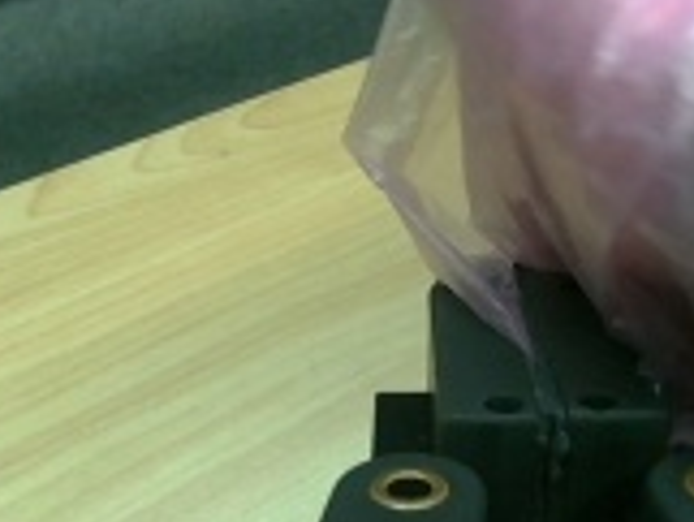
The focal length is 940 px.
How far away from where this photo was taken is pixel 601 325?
9.7 centimetres

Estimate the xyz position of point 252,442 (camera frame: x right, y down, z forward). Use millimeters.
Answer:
(-27, 53, 274)

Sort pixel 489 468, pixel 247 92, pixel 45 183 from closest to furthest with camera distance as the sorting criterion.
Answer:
pixel 489 468, pixel 45 183, pixel 247 92

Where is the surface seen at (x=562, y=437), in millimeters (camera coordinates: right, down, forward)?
(20, 16, 82)

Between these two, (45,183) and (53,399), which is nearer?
(53,399)

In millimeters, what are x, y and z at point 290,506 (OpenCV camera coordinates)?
(-15, 68, 258)

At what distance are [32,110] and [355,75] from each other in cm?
113.7

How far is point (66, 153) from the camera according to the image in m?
1.37

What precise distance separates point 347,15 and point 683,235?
163.9cm

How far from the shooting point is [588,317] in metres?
0.10

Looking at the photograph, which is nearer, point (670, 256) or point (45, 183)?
point (670, 256)

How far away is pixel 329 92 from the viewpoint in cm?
40.1

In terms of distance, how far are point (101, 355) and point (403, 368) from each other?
0.09 m

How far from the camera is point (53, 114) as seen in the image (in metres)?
1.43

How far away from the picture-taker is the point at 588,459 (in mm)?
81

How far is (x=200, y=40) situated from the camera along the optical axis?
5.228ft

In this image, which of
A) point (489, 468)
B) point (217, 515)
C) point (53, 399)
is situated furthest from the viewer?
point (53, 399)

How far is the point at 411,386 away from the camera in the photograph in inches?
11.42

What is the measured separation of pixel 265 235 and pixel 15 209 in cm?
8.7

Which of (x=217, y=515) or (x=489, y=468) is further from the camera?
(x=217, y=515)

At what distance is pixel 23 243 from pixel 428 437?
0.869 feet

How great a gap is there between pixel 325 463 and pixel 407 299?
0.07 m

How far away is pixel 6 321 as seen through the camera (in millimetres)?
303
